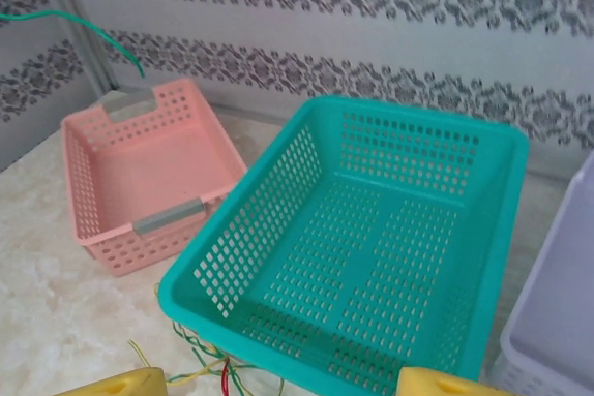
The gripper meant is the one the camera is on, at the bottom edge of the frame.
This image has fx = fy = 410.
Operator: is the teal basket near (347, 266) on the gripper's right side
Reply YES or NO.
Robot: YES.
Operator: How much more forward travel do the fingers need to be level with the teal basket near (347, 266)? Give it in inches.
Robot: Approx. 13.4 inches.
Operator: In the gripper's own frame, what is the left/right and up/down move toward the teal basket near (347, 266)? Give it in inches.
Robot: 3.1 inches to the right, 6.6 inches down.
